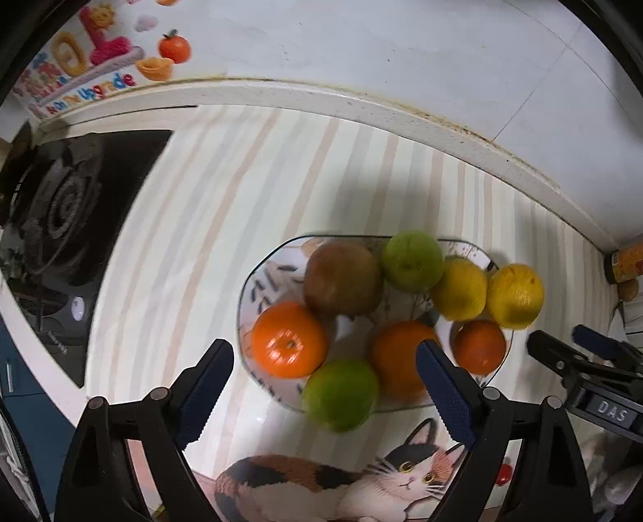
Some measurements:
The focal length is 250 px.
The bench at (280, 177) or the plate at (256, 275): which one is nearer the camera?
the plate
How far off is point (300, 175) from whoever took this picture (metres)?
approx. 0.272 metres
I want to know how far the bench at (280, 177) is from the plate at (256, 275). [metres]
approx. 0.122 metres
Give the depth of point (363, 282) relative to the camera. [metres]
approx. 0.176 metres
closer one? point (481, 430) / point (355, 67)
point (481, 430)
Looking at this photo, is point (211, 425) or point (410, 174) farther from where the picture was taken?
point (410, 174)
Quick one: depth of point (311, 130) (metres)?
approx. 0.290 metres
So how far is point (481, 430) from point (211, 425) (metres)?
approx. 0.251 metres
